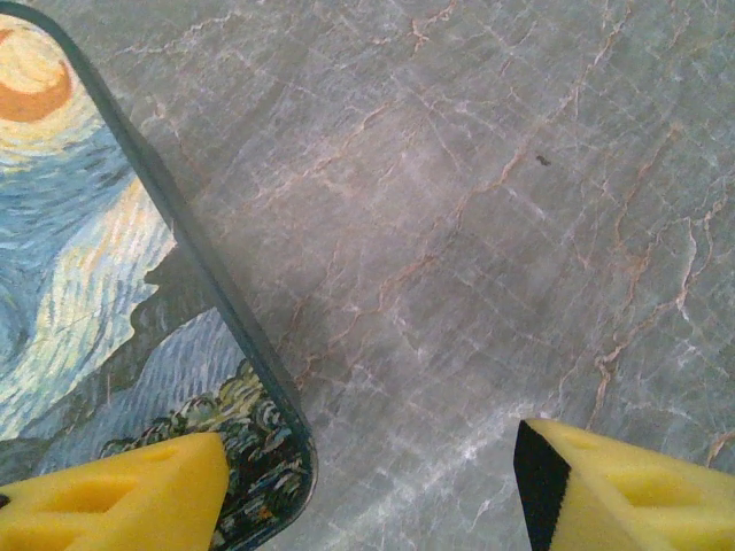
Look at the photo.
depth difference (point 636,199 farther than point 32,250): 10.8 cm
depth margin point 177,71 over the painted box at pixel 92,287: 7.8 cm
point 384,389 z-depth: 17.7 cm
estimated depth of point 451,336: 18.2 cm
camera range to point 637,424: 19.3 cm
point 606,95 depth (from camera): 20.1 cm
